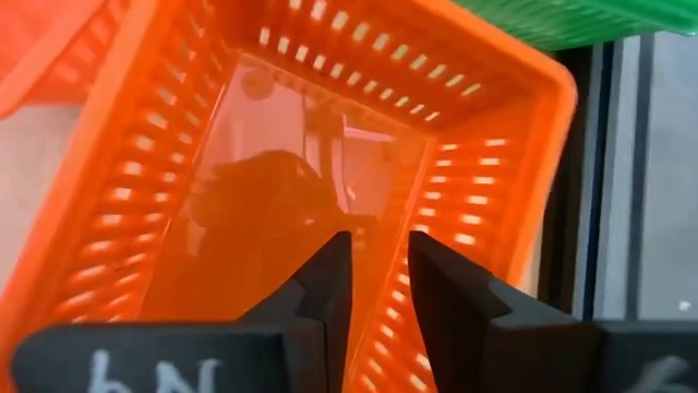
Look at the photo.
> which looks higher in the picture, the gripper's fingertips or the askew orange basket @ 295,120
the askew orange basket @ 295,120
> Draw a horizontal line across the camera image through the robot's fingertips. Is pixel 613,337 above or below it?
below
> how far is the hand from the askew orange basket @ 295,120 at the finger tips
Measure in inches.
3 inches
